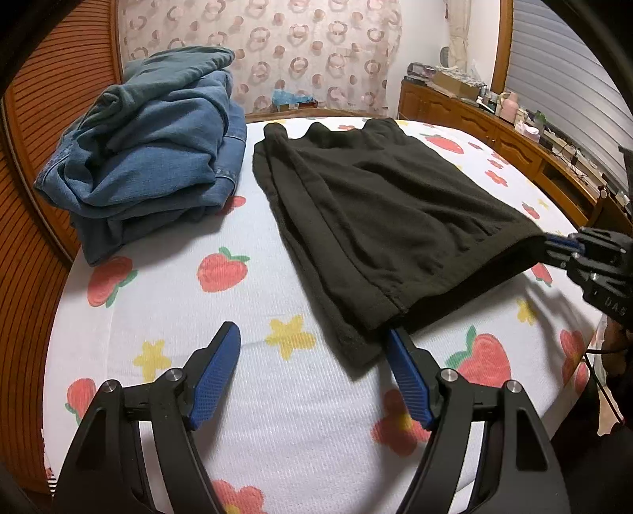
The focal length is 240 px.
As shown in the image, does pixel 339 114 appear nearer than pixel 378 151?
No

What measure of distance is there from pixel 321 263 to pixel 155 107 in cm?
15.3

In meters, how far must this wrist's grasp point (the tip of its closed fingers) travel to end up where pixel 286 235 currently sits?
0.06

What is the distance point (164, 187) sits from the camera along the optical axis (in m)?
0.12

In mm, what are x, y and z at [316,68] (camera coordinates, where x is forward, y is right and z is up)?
(1416, 46, 1494)

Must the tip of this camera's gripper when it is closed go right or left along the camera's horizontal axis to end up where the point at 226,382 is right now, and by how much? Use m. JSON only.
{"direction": "left", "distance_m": 0.039}

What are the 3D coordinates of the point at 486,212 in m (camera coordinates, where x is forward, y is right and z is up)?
(0.163, 0.148, 0.044)

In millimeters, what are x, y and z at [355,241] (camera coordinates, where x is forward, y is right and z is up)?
(143, 27, 14)

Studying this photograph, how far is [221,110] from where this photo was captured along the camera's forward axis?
0.512 feet

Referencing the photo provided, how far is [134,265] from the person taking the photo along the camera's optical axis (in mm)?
141

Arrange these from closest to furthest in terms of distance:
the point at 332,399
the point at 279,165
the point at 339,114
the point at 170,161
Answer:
the point at 332,399 → the point at 170,161 → the point at 279,165 → the point at 339,114

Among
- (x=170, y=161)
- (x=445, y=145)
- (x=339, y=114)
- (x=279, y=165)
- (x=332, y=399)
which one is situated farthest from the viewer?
(x=339, y=114)

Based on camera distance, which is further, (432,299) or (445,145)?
(445,145)

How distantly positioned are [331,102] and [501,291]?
200.0 centimetres

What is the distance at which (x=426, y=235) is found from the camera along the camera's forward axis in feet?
0.47

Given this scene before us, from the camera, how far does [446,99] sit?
120.3 centimetres

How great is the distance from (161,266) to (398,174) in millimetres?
199

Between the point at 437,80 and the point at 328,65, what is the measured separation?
83.7 centimetres

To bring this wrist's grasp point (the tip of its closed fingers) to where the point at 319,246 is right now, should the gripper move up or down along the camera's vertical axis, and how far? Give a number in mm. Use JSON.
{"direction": "up", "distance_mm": 45}

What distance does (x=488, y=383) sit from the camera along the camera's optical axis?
0.09 meters

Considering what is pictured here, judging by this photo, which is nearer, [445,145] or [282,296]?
[282,296]

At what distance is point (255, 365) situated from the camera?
10.5cm

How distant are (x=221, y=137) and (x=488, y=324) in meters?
0.23

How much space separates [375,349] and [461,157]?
13.15 inches

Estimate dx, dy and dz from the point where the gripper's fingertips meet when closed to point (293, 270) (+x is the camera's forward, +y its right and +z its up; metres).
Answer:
(0.013, -0.010, 0.031)

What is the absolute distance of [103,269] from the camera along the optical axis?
137 millimetres

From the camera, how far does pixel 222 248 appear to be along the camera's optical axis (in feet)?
0.50
